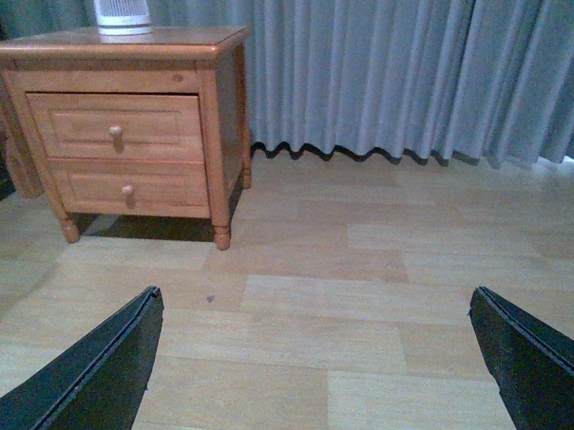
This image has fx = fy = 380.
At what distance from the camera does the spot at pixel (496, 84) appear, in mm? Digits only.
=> 1157
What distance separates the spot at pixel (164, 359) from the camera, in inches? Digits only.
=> 27.6
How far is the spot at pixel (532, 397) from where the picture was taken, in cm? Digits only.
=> 8.0
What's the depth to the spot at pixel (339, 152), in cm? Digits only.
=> 156.8
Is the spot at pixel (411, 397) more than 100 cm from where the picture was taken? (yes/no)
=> no
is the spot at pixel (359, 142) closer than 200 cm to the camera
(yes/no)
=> yes
